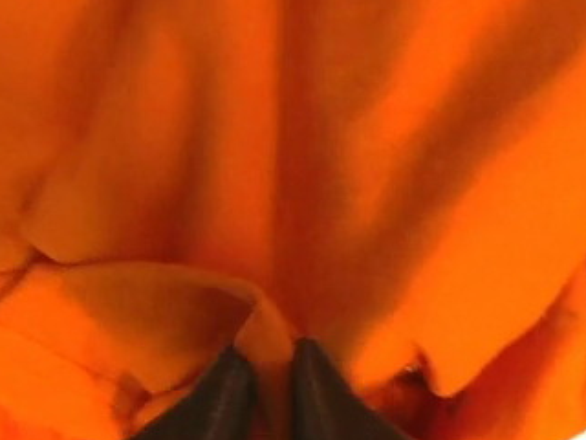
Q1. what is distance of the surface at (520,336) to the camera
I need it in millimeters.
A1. Roughly 169 mm.

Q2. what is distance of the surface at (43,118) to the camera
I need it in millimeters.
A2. Roughly 141 mm.

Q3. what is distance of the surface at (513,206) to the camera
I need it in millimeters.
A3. Roughly 131 mm.

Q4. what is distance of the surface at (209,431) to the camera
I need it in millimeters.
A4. Roughly 89 mm.

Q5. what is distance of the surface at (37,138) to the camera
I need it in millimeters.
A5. Roughly 142 mm.

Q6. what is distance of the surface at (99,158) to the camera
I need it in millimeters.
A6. Roughly 140 mm.

